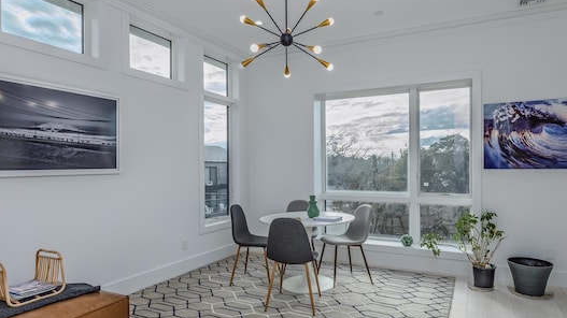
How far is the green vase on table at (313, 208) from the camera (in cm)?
368.4
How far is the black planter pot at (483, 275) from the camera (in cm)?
354.1
